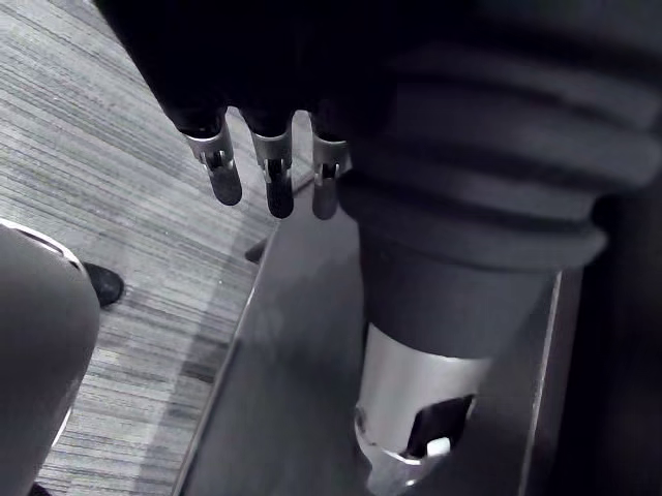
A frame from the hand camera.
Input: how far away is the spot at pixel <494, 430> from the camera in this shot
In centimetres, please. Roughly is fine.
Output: 10
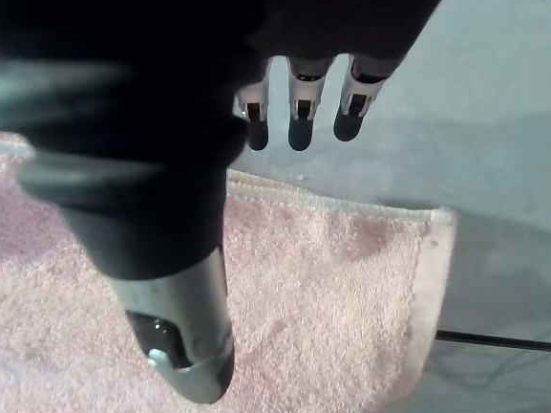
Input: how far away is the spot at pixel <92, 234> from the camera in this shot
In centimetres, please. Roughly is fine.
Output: 5
